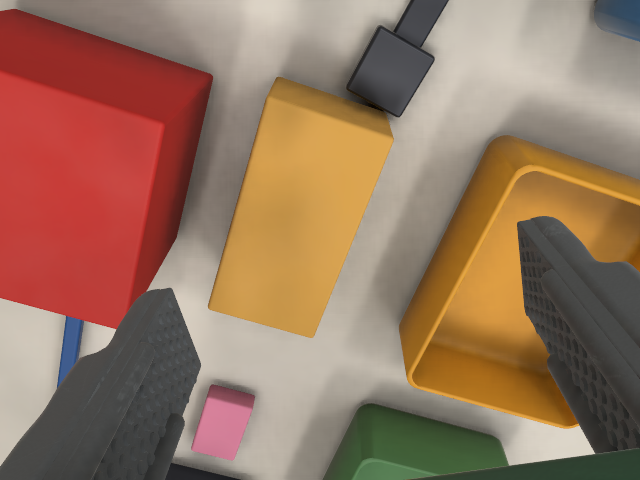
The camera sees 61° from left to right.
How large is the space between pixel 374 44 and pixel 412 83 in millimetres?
27

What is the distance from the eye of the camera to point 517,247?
1.026 ft

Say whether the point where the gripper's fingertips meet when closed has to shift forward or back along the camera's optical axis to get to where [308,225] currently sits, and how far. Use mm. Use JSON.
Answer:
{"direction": "forward", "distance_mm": 111}

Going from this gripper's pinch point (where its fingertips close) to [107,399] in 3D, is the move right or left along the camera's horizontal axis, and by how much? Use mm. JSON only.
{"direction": "left", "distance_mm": 51}

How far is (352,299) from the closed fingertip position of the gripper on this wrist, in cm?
18.6

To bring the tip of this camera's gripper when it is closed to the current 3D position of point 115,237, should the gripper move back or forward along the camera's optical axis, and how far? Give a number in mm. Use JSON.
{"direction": "forward", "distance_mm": 65}

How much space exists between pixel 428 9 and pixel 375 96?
0.151 ft

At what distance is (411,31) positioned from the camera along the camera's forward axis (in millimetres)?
259

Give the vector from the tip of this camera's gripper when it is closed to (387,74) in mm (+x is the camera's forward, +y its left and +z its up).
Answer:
(111, -25, 97)

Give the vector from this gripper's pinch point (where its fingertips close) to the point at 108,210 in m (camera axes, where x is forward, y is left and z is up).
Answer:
(0.060, 0.091, 0.028)

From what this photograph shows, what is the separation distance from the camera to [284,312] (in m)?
0.288

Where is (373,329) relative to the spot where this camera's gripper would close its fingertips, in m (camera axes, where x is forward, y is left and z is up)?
(0.194, -0.027, -0.041)

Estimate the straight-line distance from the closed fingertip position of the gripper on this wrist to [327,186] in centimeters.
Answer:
10.9

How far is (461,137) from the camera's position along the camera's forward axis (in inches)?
11.28

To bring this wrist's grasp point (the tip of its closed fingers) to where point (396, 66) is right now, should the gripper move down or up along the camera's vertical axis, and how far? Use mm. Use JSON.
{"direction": "up", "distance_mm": 100}

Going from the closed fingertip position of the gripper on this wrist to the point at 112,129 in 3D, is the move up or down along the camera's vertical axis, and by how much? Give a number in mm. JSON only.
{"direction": "up", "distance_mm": 57}

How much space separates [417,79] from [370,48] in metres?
0.028

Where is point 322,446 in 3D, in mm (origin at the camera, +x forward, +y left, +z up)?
(398, -2, -152)

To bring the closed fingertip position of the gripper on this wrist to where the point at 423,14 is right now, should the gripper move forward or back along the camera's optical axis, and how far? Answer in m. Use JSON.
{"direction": "forward", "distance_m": 0.103}

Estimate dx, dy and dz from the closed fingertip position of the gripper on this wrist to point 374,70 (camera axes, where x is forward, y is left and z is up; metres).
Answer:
(0.110, -0.019, 0.099)
